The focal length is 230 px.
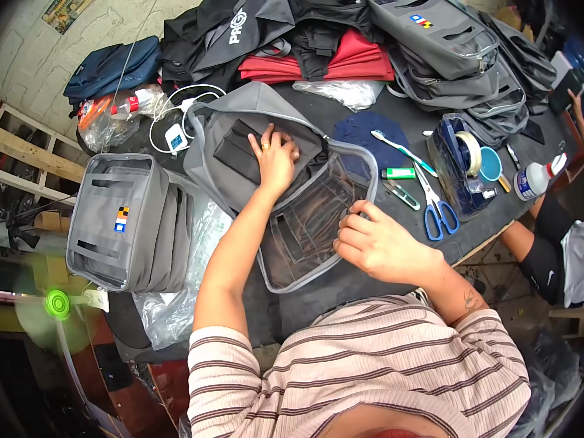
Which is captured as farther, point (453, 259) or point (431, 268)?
point (453, 259)

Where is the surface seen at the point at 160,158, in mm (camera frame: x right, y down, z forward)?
(-419, -195, 612)

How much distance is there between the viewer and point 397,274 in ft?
0.78

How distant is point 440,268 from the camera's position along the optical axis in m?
0.23

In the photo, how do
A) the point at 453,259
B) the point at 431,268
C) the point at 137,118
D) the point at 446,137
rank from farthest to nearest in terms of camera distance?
the point at 137,118
the point at 453,259
the point at 446,137
the point at 431,268

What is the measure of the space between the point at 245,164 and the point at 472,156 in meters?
0.46

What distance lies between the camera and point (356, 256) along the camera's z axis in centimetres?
24.9

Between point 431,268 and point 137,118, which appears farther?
point 137,118

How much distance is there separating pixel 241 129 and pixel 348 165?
246mm

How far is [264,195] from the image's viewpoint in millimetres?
394

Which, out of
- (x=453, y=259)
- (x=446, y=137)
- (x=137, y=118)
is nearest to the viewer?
(x=446, y=137)

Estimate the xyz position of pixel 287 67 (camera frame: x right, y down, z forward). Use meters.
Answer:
(-0.010, -0.387, 0.480)

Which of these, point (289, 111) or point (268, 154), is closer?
point (289, 111)

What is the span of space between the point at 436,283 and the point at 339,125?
0.41 m

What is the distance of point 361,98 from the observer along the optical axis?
1.590ft

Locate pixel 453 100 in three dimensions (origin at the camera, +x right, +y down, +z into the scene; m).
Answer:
(0.370, -0.267, 0.357)

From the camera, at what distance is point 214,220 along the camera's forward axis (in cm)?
51.9

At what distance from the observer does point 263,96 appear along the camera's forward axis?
0.35 m

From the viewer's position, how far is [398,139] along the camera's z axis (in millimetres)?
459

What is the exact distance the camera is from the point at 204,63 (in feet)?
1.62

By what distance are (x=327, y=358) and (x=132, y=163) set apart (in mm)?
472

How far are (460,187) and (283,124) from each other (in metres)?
0.39

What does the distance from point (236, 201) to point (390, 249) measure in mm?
318
